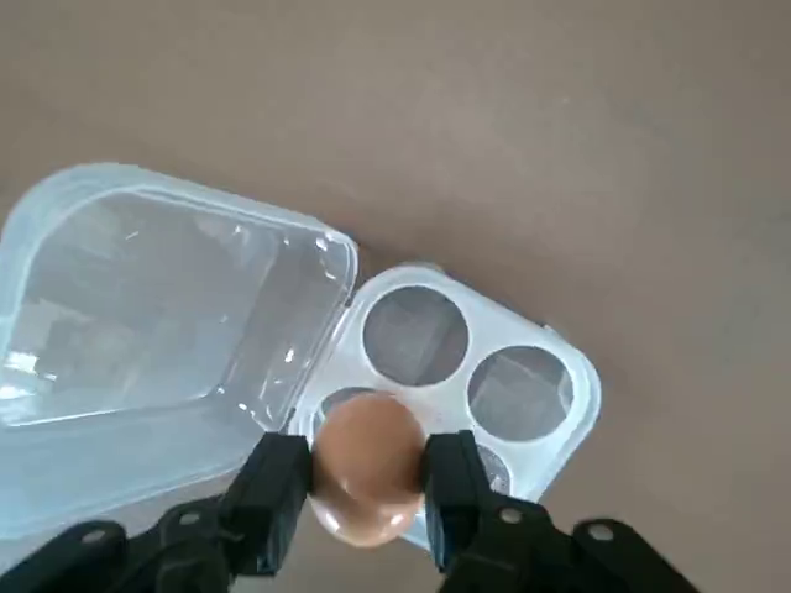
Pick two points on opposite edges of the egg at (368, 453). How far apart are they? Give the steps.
True size ≈ 4.4 cm
Endpoints: (368, 392), (368, 547)
Size in the image = 547 − 392 = 155 px
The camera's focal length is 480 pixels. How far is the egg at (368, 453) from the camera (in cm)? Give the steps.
Distance from the camera = focal length × true size ÷ size in the image = 480 × 4.4 ÷ 155 = 13.6 cm
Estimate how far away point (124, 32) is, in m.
0.198
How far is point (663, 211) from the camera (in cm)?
19.6
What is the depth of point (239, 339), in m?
0.185
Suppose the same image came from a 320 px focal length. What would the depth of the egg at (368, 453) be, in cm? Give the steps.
Distance from the camera = focal length × true size ÷ size in the image = 320 × 4.4 ÷ 155 = 9.1 cm
